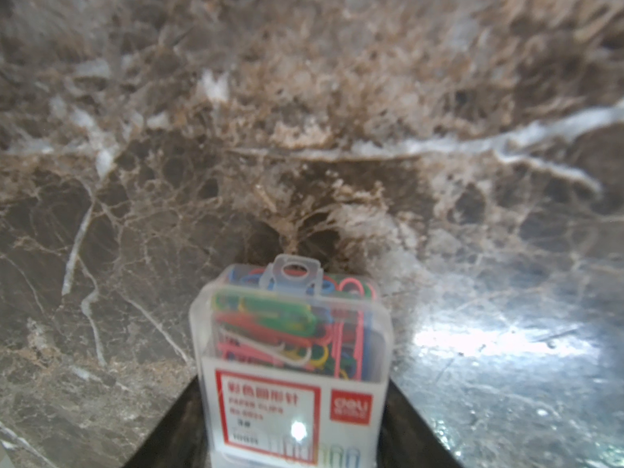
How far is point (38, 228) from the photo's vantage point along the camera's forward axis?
0.093m

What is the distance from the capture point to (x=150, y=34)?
68mm

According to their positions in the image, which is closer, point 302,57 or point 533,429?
point 302,57

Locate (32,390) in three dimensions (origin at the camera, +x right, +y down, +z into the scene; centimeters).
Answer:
(-14.2, 7.4, 12.5)

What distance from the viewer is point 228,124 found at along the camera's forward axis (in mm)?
74

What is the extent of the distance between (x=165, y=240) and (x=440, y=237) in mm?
86

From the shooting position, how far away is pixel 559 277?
79mm

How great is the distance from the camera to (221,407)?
0.242 ft

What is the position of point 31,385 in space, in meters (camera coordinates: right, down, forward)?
(-0.141, 0.071, 0.124)

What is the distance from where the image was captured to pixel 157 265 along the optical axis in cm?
9.2

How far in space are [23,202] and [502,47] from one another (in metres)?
0.151

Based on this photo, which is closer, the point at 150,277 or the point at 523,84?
the point at 523,84

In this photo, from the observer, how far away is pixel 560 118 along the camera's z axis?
0.067 metres

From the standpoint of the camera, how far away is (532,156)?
0.229 feet

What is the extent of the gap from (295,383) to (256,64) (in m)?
0.077

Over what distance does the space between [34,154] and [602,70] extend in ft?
0.510

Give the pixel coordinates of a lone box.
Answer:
[292,329]

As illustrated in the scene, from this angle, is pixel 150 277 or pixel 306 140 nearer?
pixel 306 140
